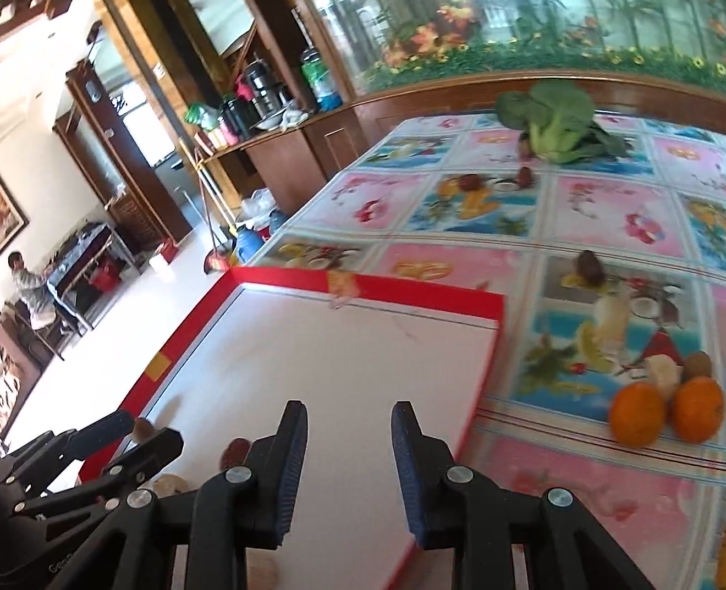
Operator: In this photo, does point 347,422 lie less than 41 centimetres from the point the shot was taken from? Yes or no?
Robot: yes
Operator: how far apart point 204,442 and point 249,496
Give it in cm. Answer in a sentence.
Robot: The Euclidean distance from point 204,442 to point 249,496 measures 17.2 centimetres.
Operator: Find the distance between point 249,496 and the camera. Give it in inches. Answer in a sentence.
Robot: The camera is separated from point 249,496 by 2.7 inches.
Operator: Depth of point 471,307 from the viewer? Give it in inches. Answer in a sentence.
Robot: From the viewpoint of this photo, point 471,307 is 7.9 inches away.
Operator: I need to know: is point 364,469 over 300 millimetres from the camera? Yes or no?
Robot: no
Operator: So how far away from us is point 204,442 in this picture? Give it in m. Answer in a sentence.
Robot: In this image, the depth of point 204,442 is roughly 0.207 metres.
